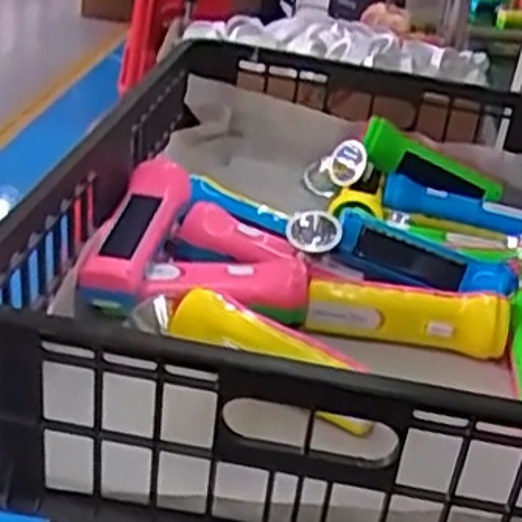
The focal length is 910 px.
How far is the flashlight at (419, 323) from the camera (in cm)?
70.9
